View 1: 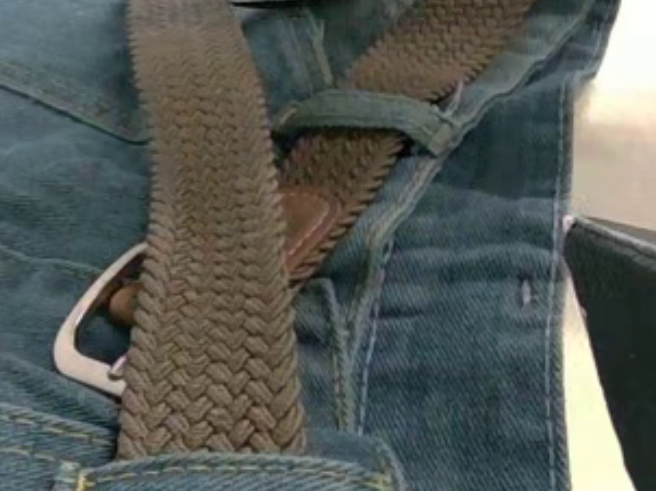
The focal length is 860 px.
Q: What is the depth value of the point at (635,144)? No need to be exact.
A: It's roughly 11 inches from the lens.
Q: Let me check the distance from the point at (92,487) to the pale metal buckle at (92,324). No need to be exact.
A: I get 2 inches.
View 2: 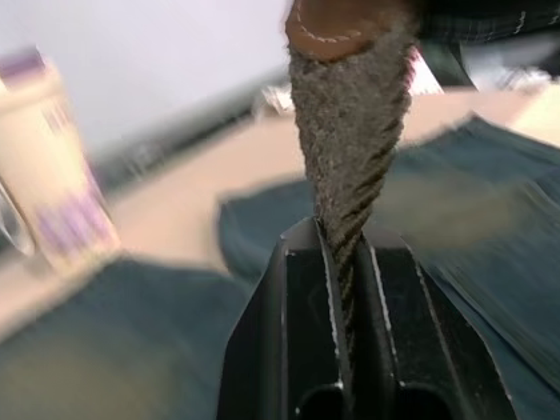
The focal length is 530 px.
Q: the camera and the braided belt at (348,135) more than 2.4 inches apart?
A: Yes
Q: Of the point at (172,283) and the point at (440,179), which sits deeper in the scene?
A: The point at (440,179) is farther.
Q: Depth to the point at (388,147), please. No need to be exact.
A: Roughly 3 inches from the viewpoint.
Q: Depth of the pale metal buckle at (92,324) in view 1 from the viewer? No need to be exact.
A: Close to 8 inches.
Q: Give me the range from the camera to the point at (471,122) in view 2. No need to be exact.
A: Somewhere near 20 inches.
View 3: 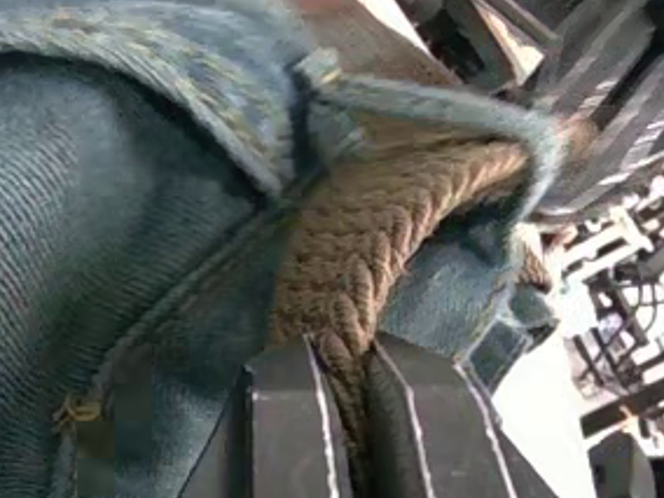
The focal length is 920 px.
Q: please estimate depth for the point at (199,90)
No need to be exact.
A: About 5 inches.
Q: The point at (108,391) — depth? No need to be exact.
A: Its depth is about 5 inches.
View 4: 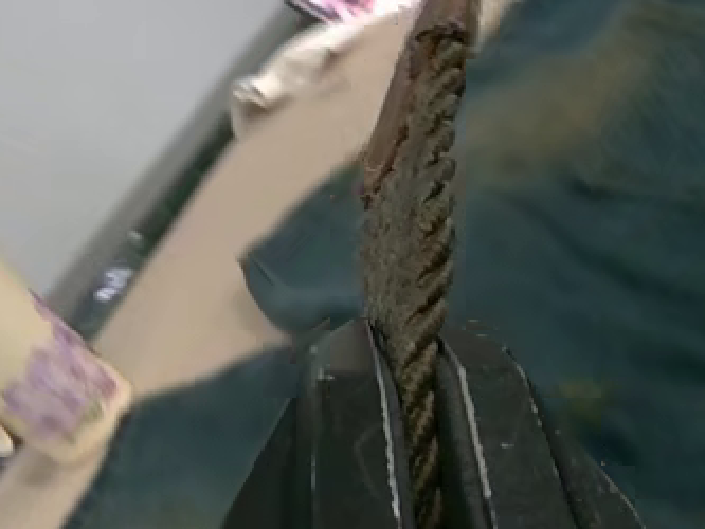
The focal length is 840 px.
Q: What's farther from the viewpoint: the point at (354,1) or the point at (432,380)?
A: I think the point at (354,1).
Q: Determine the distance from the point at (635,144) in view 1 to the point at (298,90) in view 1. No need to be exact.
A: 4 inches or so.
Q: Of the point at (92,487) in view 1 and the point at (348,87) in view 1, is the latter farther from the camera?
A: Yes
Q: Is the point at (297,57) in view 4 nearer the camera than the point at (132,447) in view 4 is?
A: No
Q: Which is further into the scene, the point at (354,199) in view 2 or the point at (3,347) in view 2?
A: The point at (3,347) in view 2, it's more distant.
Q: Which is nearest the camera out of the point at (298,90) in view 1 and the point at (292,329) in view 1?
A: The point at (292,329) in view 1.
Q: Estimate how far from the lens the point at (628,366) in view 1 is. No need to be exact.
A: 4 inches or so.
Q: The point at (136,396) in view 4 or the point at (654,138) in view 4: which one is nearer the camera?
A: The point at (654,138) in view 4 is closer to the camera.
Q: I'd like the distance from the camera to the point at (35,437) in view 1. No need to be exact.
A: Close to 7 inches.
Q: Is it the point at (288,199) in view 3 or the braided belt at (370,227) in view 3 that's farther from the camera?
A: The point at (288,199) in view 3, I'd say.
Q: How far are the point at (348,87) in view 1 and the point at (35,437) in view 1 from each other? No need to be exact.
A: Just about 6 inches.
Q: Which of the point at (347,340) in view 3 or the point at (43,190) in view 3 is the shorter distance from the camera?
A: The point at (347,340) in view 3 is the nearer one.
